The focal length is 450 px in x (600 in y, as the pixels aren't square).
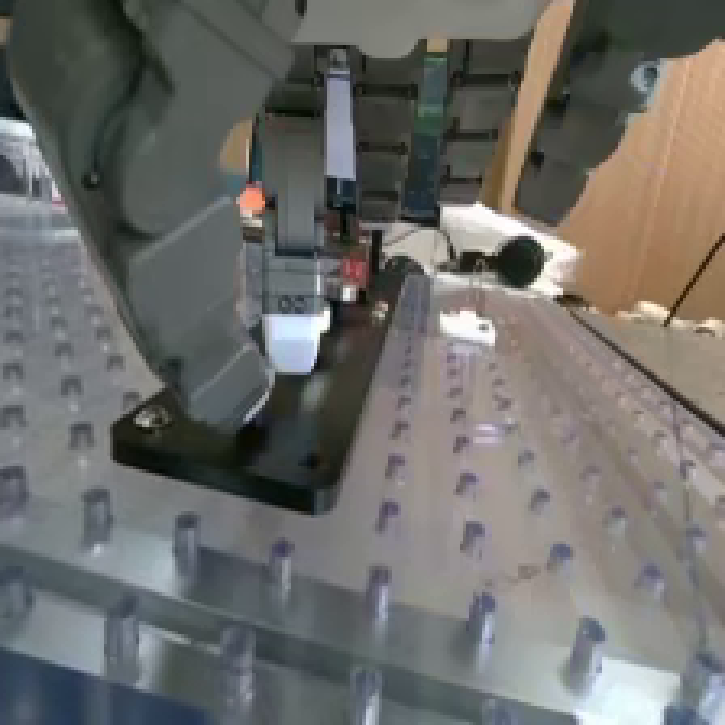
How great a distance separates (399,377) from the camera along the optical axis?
224 millimetres

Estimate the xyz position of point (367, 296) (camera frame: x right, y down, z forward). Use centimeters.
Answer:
(0.0, -3.8, 34.5)

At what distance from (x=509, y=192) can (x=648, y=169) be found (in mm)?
780

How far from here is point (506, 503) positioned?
0.467 ft

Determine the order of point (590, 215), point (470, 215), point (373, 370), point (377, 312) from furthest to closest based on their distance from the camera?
1. point (590, 215)
2. point (470, 215)
3. point (377, 312)
4. point (373, 370)

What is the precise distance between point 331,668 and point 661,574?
3.68 inches

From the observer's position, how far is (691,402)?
27.3 cm

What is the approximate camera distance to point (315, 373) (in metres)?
0.19

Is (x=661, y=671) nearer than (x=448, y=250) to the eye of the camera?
Yes

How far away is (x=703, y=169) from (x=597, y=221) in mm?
665

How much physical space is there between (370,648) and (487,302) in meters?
0.38

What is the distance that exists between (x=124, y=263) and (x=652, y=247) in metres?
3.13

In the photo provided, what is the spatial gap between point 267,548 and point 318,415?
0.05m

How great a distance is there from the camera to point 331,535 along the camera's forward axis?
0.12 metres

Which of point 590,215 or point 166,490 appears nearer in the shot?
point 166,490

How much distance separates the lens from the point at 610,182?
8.236 ft

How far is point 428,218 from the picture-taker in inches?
44.71

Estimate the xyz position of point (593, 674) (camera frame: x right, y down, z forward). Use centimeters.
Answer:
(4.8, 5.0, 9.2)

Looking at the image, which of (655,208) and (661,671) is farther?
(655,208)

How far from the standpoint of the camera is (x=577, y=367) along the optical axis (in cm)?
29.5

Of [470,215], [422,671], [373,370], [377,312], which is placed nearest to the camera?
[422,671]

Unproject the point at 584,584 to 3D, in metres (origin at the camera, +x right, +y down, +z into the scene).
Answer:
(0.057, 0.044, 0.116)

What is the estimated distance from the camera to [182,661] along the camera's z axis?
81mm
